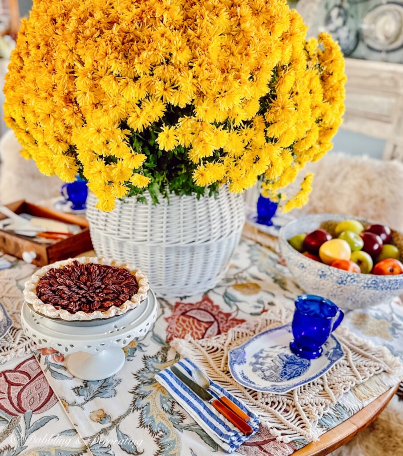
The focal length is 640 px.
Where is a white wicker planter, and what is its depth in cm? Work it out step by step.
Location: (171, 239)
Endpoints: (90, 233), (238, 242)
Span in the image = √((238 - 90)² + (242 - 233)²) = 148 px
Physical span ≈ 31.9 cm
Distance from the camera = focal length × physical span / span in the image = 640 × 31.9 / 148 = 137.9 cm
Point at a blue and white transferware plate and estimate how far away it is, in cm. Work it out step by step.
Location: (278, 362)
Endpoints: (229, 364), (342, 356)
Span in the image = √((342 - 229)² + (364 - 356)²) = 113 px
Physical span ≈ 22.3 cm
Distance from the camera = focal length × physical span / span in the image = 640 × 22.3 / 113 = 126.3 cm
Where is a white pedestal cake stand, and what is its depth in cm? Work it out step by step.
Location: (92, 338)
Endpoints: (27, 335), (145, 334)
Span in the image = √((145 - 27)² + (335 - 334)²) = 118 px
Physical span ≈ 20.7 cm
Distance from the camera = focal length × physical span / span in the image = 640 × 20.7 / 118 = 112.3 cm
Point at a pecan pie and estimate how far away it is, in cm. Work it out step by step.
Location: (85, 289)
Endpoints: (23, 291), (148, 286)
Span in the image = √((148 - 23)² + (291 - 286)²) = 125 px
Physical span ≈ 22.7 cm
Distance from the camera = focal length × physical span / span in the image = 640 × 22.7 / 125 = 116.2 cm
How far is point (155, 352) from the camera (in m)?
1.297
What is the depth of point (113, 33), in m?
1.113
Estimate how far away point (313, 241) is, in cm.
154.2
